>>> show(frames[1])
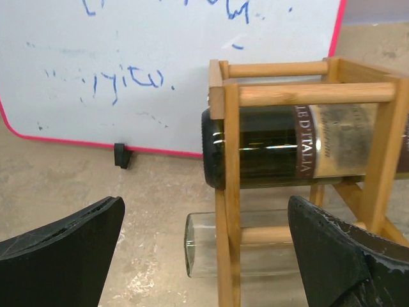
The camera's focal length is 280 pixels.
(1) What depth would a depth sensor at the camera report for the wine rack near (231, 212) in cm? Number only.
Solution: 18.9
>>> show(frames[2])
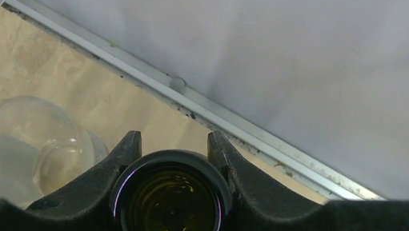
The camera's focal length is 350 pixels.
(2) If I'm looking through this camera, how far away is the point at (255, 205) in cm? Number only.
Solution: 7.5
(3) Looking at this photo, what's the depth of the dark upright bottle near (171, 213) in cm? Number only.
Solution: 9.6
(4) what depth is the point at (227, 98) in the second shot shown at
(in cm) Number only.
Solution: 39.3
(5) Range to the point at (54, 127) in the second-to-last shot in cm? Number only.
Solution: 38.5
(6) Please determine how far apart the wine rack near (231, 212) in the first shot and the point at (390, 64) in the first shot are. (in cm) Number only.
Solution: 42.9
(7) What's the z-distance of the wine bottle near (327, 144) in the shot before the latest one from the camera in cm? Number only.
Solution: 20.0
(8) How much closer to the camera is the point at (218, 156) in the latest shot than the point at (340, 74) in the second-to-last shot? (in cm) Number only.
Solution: 11.7
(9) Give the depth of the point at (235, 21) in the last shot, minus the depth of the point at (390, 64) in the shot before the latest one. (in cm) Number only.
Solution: -18.8
